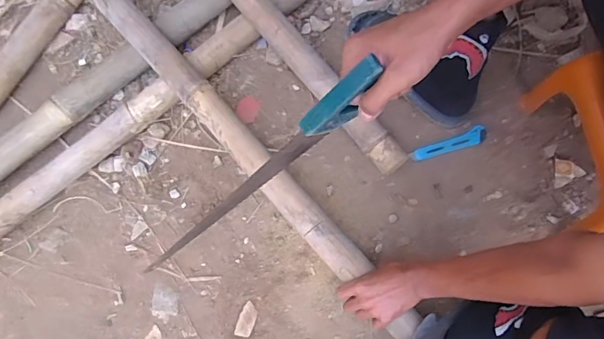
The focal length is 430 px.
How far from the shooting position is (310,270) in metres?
0.80

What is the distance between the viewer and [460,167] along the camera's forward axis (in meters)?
0.81

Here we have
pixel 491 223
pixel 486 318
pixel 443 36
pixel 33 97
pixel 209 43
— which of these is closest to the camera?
pixel 443 36

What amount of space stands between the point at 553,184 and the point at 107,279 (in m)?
0.86

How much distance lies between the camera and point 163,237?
86.5 cm

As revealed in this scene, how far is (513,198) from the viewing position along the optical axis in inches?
30.80

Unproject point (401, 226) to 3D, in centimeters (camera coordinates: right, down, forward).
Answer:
(18.7, 10.7, 79.6)

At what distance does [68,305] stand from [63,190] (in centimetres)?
22.7

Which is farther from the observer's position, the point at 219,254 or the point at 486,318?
the point at 219,254

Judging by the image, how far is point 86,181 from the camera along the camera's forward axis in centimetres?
90.9

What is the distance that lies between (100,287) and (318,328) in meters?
0.43

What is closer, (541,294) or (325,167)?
(541,294)

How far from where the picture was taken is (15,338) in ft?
2.80

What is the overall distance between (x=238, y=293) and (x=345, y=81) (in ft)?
1.73

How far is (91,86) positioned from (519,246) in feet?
2.71

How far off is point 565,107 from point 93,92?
0.92 meters

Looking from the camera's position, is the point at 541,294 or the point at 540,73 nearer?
the point at 541,294

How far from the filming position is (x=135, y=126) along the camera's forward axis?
879 millimetres

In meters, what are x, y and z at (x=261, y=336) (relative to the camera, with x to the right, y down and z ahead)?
(-0.073, 0.304, 0.778)

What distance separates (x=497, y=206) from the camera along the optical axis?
0.79 meters

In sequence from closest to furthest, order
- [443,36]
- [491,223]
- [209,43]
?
[443,36] < [491,223] < [209,43]

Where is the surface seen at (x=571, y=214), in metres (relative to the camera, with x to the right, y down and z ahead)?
(0.488, 0.081, 0.751)

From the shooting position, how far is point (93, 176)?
0.91 meters
